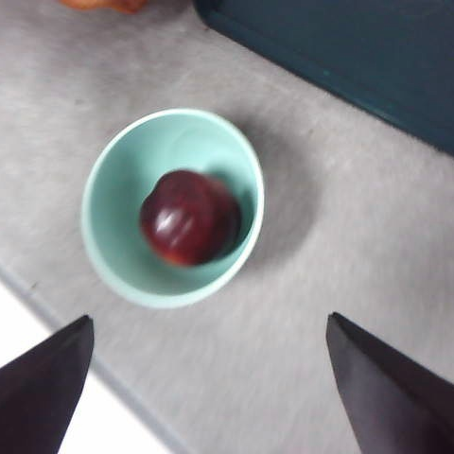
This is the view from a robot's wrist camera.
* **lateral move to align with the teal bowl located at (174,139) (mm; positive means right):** -25
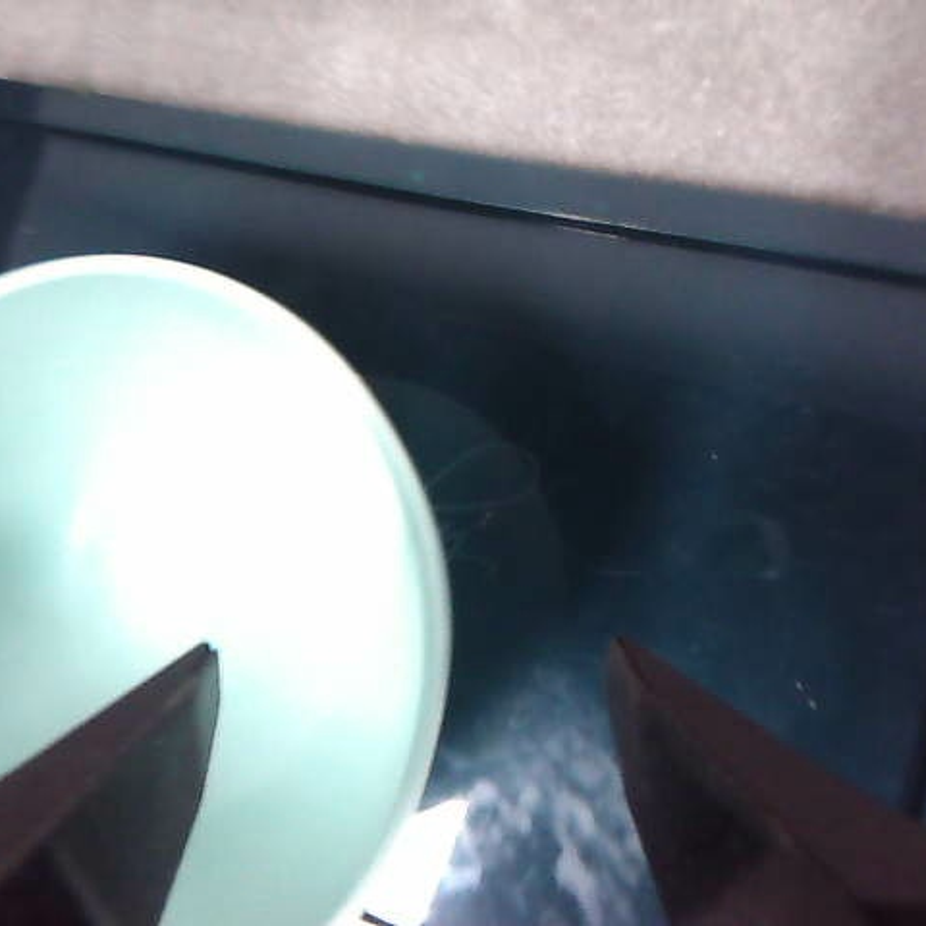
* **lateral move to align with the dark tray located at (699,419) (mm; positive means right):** 54
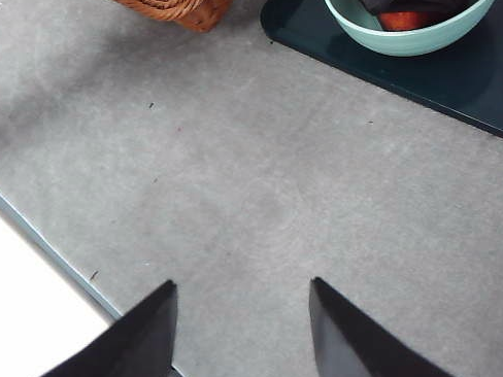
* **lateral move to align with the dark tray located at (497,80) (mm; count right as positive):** 174
